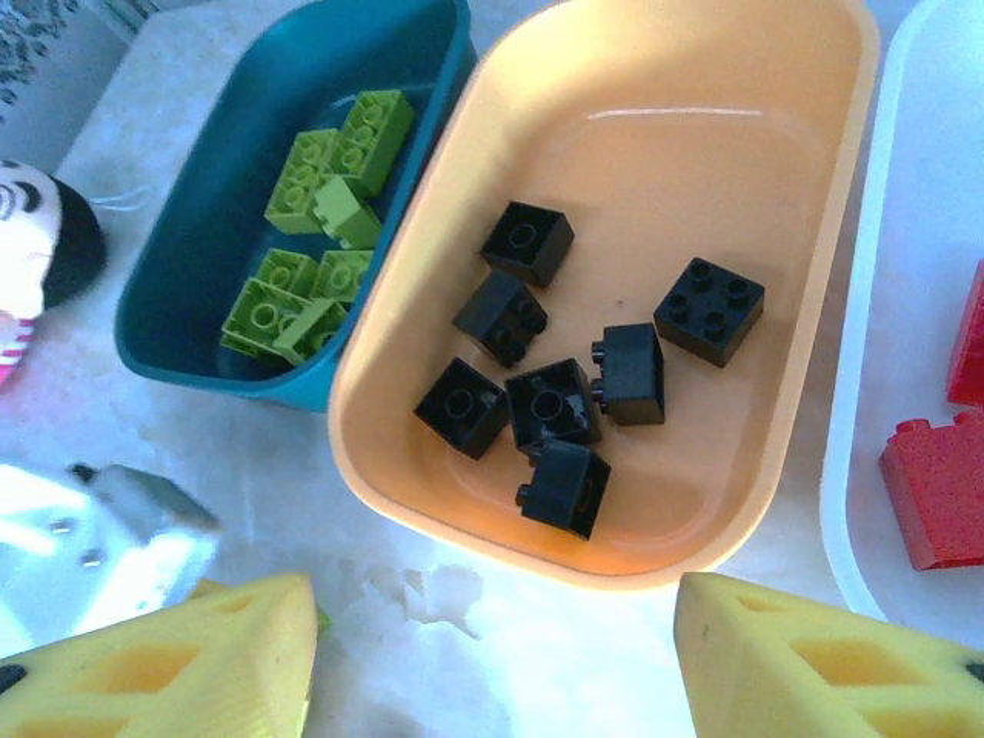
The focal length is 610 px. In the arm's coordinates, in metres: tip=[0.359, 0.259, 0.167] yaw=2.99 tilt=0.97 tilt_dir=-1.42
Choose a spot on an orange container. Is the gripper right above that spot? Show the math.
Orange container: pixel (378, 468)
Where the gripper would land: (662, 642)
Error right in the image ≈ -0.092 m
Error up in the image ≈ 0.063 m
Image right, in the arm's axes = (cos(yaw), sin(yaw)) = (cos(2.99), sin(2.99)) = (-0.989, 0.151)
Image up, in the arm's axes = (-sin(yaw), cos(yaw)) = (-0.151, -0.989)
Move = error right × image right + error up × image up = -0.092 × (-0.989, 0.151) + 0.063 × (-0.151, -0.989) = (0.081, -0.076) m
New position = tip + move = (0.359, 0.259) + (0.081, -0.076) = (0.440, 0.183) m
Length of the move = √(0.081² + (-0.076)²) = 0.111 m
Lined up (within 0.02 m)? 0.111 ≥ 0.02, so no
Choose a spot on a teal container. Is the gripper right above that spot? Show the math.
Teal container: pixel (200, 362)
Where the gripper would land: (662, 642)
Error right in the image ≈ -0.236 m
Error up in the image ≈ 0.152 m
Image right, in the arm's axes = (cos(yaw), sin(yaw)) = (cos(2.99), sin(2.99)) = (-0.989, 0.151)
Image up, in the arm's axes = (-sin(yaw), cos(yaw)) = (-0.151, -0.989)
Move = error right × image right + error up × image up = -0.236 × (-0.989, 0.151) + 0.152 × (-0.151, -0.989) = (0.210, -0.186) m
New position = tip + move = (0.359, 0.259) + (0.210, -0.186) = (0.569, 0.073) m
Length of the move = √(0.210² + (-0.186)²) = 0.281 m
Lined up (within 0.02 m)? 0.281 ≥ 0.02, so no
